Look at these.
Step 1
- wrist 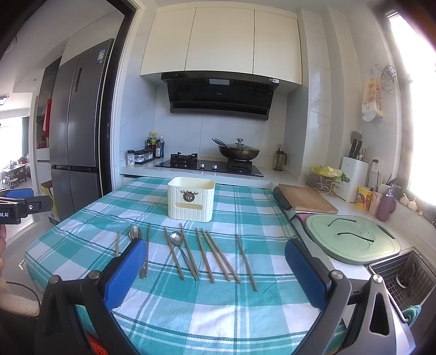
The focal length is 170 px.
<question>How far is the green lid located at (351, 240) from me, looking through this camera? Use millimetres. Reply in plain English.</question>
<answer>Looks like 351 mm.</answer>
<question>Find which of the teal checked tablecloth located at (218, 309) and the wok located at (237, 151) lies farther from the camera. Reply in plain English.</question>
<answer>The wok is farther.</answer>
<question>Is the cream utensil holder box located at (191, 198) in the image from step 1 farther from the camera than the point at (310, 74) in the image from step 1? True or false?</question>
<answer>False</answer>
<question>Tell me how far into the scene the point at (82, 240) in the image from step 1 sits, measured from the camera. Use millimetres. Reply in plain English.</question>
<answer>Looks like 370 mm.</answer>
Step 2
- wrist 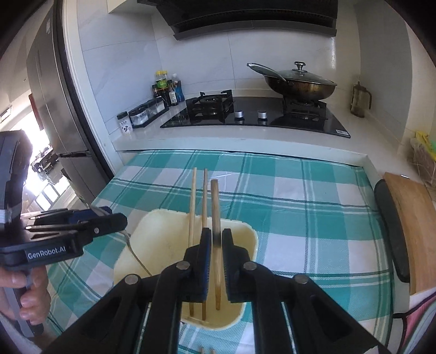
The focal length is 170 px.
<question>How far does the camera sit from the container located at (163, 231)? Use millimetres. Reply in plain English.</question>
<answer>Around 237 mm.</answer>
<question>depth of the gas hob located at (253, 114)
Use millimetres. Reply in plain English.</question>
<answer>It's 610 mm away.</answer>
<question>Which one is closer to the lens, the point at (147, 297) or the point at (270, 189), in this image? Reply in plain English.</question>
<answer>The point at (147, 297), I think.</answer>
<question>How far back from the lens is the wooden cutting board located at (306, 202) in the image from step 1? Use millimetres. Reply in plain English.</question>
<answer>That's 633 mm.</answer>
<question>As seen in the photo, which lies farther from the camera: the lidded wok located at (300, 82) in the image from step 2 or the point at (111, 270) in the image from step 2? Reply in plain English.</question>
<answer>That would be the lidded wok located at (300, 82) in the image from step 2.</answer>
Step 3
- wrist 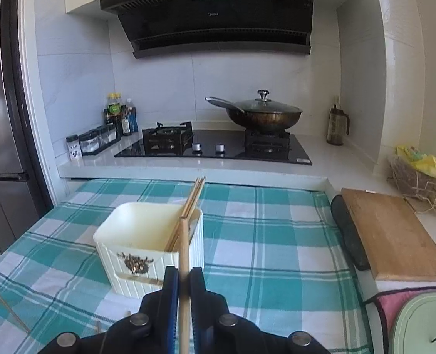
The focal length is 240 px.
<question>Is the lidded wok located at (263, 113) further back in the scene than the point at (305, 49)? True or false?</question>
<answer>False</answer>
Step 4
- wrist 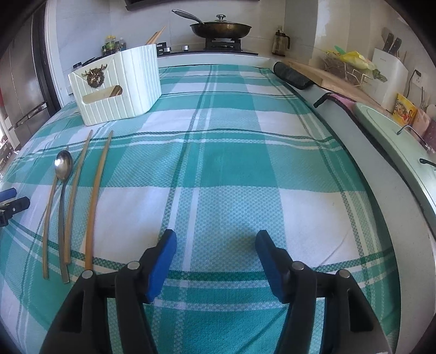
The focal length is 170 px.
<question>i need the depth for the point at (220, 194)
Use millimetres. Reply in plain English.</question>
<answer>Around 148 mm.</answer>
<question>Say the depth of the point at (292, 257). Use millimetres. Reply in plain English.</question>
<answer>Somewhere near 111 mm.</answer>
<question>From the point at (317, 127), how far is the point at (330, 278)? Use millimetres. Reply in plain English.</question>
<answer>About 242 mm.</answer>
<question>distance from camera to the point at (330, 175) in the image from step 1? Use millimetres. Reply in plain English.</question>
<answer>Around 796 mm.</answer>
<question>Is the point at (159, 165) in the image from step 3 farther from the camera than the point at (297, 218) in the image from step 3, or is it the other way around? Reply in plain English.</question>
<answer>The point at (159, 165) in the image from step 3.</answer>
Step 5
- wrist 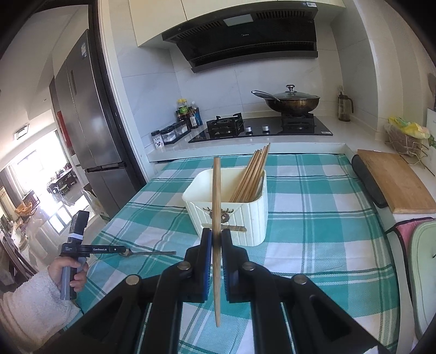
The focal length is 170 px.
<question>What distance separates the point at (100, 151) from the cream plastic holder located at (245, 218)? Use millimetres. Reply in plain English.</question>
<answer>Best guess: 1193 mm.</answer>
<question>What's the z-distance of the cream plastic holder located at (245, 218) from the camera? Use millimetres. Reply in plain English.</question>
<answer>The camera is 297 mm from the cream plastic holder located at (245, 218).</answer>
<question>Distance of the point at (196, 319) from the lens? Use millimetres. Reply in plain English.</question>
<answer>Roughly 230 mm.</answer>
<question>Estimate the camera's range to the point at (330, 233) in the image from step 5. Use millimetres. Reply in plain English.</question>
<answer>It's about 303 mm away.</answer>
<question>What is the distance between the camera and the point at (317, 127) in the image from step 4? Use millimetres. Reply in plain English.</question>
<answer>Roughly 223 mm.</answer>
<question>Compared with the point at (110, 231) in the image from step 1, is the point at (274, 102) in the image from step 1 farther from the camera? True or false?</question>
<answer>True</answer>
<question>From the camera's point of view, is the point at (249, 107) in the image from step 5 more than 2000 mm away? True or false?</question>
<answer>False</answer>
